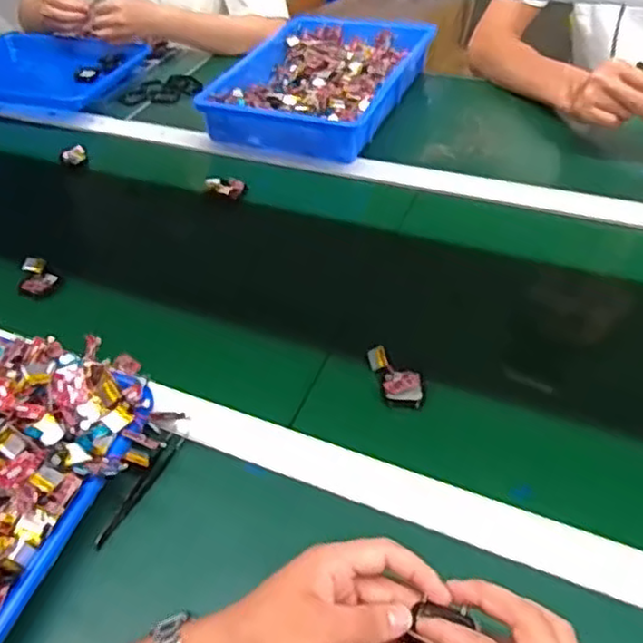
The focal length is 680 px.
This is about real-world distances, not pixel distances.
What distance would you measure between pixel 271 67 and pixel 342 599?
813 mm

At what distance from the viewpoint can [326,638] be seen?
0.38 metres

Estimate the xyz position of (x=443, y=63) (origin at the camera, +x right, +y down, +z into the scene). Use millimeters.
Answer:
(387, -840, 2208)

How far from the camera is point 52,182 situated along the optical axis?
1.83 metres

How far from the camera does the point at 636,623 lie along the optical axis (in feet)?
1.50

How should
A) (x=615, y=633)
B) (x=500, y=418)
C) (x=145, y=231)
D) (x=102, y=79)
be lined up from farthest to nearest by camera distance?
(x=145, y=231) → (x=102, y=79) → (x=500, y=418) → (x=615, y=633)

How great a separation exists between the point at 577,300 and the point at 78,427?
83.5 cm

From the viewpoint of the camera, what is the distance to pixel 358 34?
3.502ft

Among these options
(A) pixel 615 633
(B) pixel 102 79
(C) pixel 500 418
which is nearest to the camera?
(A) pixel 615 633

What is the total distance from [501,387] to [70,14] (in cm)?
96.0

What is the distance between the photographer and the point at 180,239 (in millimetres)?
1726

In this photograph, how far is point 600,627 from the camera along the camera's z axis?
0.46m

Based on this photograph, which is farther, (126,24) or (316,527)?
(126,24)

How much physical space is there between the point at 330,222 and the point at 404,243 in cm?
9.1

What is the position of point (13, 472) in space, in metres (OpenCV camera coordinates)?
(-0.220, 0.107, 0.465)

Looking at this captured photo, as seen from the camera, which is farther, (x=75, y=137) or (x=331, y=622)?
(x=75, y=137)

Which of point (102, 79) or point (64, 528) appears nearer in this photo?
point (64, 528)

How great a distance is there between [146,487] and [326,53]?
2.474 feet

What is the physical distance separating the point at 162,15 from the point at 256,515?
870 millimetres

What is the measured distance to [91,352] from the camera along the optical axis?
21.90 inches

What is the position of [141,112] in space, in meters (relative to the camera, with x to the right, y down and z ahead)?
(-0.277, -0.321, 0.998)

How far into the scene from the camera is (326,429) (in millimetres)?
595

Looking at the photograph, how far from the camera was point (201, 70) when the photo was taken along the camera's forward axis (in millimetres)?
1139
